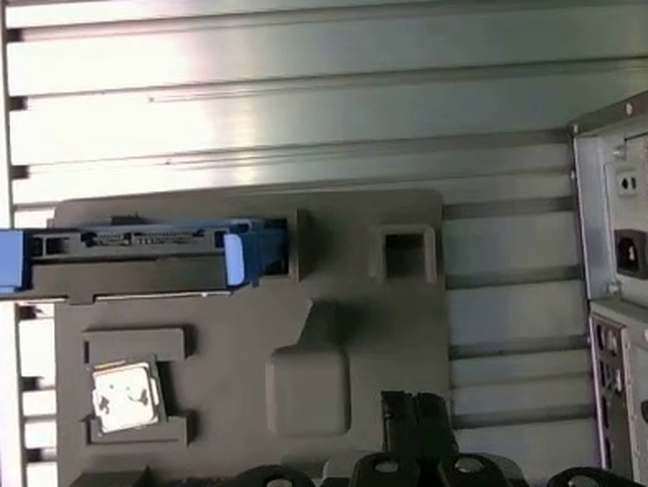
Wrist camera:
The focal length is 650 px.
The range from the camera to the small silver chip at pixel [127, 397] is 34.5 centimeters.
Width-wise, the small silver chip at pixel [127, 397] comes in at 3.6 centimeters.
